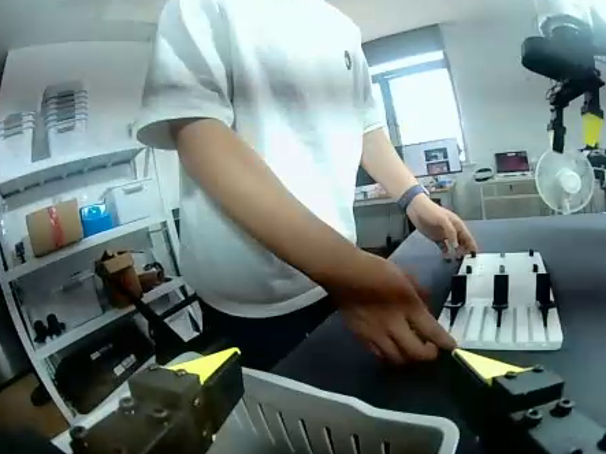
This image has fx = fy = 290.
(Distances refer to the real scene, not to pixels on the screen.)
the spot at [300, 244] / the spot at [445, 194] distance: 209.0 centimetres
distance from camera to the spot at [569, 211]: 91.9 centimetres
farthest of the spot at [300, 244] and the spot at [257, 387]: the spot at [300, 244]
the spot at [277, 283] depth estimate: 46.4 centimetres
